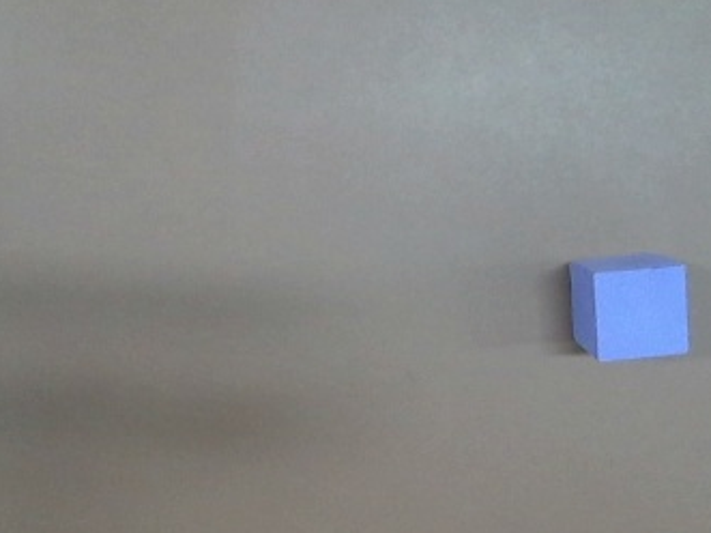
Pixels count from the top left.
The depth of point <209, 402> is 60.9cm.
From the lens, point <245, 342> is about 60.3cm away.
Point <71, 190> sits 59.2cm from the camera.
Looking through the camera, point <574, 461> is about 61.1cm away.
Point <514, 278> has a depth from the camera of 59.6cm.
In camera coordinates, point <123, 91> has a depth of 58.4cm.
